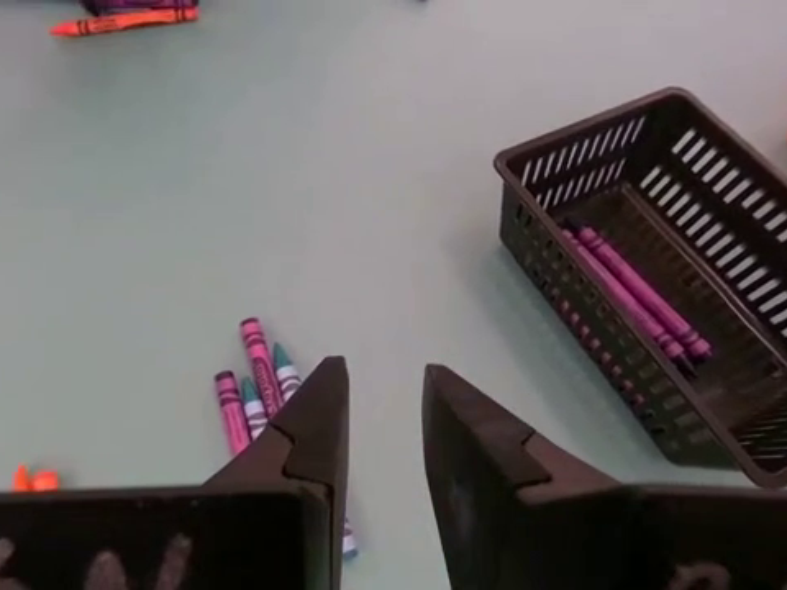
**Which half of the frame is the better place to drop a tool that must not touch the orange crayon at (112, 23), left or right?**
right

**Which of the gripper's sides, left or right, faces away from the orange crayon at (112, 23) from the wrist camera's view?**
right

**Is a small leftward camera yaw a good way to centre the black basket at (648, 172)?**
no

